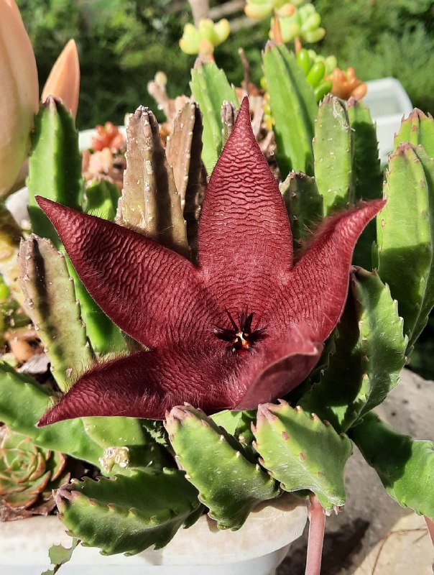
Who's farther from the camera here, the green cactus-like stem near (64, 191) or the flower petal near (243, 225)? the green cactus-like stem
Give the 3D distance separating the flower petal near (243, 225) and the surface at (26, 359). around 13.6 cm
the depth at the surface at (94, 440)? around 31.4 cm
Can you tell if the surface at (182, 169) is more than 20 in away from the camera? no
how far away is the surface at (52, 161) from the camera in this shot around 33.3 cm
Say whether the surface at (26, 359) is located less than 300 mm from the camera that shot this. no
